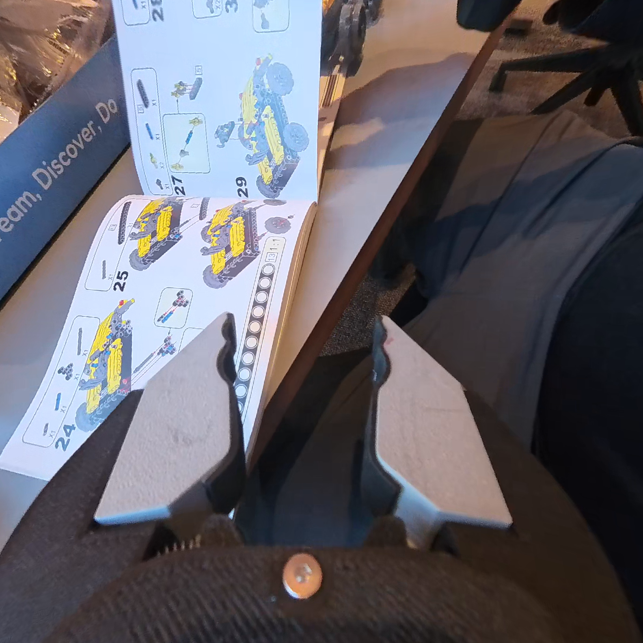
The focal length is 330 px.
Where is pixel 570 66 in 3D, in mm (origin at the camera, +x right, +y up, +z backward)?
(806, 818, -1189)

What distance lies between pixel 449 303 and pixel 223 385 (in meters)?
0.243

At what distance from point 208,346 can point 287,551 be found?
0.071 m

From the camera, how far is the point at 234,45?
187 mm

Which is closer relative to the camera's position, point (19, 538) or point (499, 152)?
point (19, 538)

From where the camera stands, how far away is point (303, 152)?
0.194 m

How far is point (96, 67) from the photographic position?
237 mm

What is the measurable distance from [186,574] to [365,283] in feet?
3.246

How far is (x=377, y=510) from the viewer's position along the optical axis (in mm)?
73

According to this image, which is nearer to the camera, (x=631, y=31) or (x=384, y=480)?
(x=384, y=480)

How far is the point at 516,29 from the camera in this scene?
1.562 m

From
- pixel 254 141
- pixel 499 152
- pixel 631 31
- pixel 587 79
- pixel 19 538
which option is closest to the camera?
pixel 19 538

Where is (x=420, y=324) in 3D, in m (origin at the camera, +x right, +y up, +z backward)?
(0.085, -0.006, -0.290)

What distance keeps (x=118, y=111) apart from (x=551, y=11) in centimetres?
131.3

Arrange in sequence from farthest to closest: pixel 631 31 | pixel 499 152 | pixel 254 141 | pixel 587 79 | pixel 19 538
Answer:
pixel 587 79
pixel 499 152
pixel 631 31
pixel 254 141
pixel 19 538

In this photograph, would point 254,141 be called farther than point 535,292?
No

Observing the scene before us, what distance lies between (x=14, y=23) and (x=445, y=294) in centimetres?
37.7

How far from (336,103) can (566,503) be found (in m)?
0.289

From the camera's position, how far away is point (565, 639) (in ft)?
0.145

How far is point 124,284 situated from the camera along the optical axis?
0.591 feet

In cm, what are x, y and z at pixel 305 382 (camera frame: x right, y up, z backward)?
(-1.4, -5.1, -25.7)

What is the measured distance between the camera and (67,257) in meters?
0.219

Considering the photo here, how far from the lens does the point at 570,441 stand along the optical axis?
19.2 centimetres
